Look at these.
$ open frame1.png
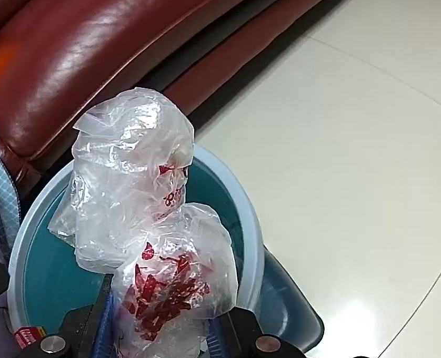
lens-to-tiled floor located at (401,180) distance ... 62 cm
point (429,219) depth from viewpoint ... 56 cm
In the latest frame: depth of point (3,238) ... 32 cm
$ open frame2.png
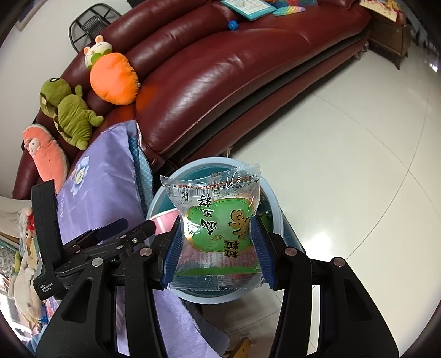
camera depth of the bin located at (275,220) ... 19 cm
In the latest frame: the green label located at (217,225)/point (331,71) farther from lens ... Point (331,71)
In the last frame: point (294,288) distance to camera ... 5 cm
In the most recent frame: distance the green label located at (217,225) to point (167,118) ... 42 cm
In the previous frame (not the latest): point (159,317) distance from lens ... 8 cm
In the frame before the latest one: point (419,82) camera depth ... 72 cm
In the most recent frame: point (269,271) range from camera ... 7 cm
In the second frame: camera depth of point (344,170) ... 53 cm
